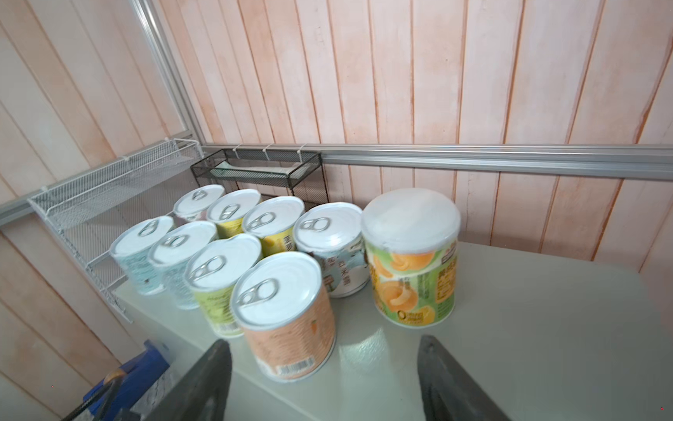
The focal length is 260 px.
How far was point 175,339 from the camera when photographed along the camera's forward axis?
0.900 ft

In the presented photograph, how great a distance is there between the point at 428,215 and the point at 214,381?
6.74 inches

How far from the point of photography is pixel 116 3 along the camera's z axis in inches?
22.61

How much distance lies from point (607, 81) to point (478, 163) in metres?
0.162

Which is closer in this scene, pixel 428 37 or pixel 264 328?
pixel 264 328

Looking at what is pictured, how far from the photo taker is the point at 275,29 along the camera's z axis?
20.37 inches

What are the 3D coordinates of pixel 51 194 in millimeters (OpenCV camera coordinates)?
(-592, -31, 499)

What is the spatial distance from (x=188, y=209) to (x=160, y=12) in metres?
0.593

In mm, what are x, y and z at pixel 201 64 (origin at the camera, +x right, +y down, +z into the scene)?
(-350, -354, 643)

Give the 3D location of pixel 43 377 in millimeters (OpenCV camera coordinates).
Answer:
(-666, 356, 553)

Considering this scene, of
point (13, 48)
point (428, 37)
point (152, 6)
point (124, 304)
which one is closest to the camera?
point (124, 304)

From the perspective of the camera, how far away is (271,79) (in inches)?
22.62

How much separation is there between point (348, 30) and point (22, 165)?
69.3cm

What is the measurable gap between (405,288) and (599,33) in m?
0.385

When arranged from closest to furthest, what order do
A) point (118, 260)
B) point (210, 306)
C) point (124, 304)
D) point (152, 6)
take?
point (210, 306) < point (118, 260) < point (124, 304) < point (152, 6)

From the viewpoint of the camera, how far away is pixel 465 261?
11.01 inches

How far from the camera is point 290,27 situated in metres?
0.500

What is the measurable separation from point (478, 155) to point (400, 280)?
0.993 ft

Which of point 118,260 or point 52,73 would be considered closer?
point 118,260

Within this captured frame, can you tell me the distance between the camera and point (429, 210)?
0.208 meters

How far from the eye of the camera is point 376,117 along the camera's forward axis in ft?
1.675

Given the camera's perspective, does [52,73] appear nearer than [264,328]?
No

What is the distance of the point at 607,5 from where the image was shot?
317 millimetres
